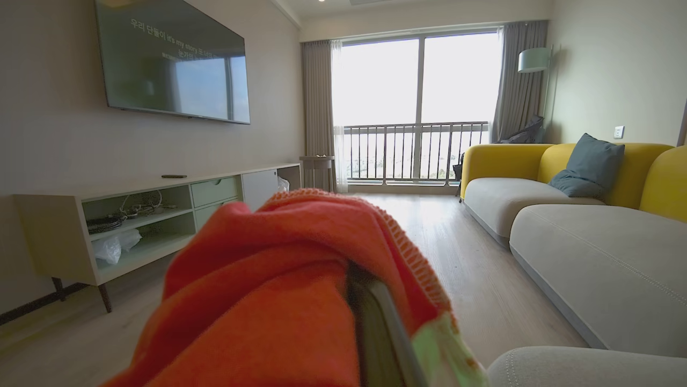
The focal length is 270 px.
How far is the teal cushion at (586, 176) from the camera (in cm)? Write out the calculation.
Real size ≈ 35.0 cm
Edge pixels: (573, 197), (608, 142)
Size in pixels = sqrt((608 - 573)^2 + (197 - 142)^2) = 65 px
Distance = focal length * real size / size in pixels = 270 * 35.0 / 65 = 145.4 cm
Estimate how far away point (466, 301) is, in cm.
113.1
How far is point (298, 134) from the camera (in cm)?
354.2
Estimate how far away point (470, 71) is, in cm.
328.8
